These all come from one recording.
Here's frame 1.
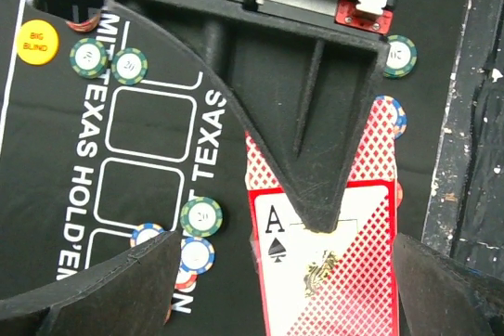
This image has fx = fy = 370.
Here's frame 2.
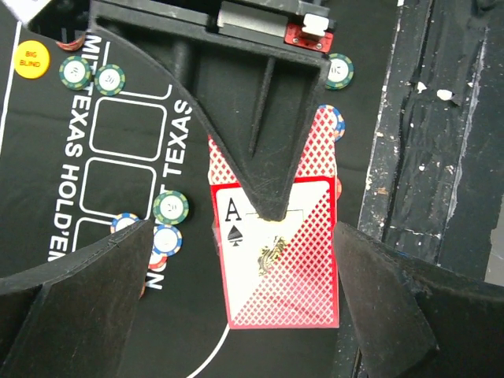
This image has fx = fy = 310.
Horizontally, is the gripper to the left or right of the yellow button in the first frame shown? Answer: Right.
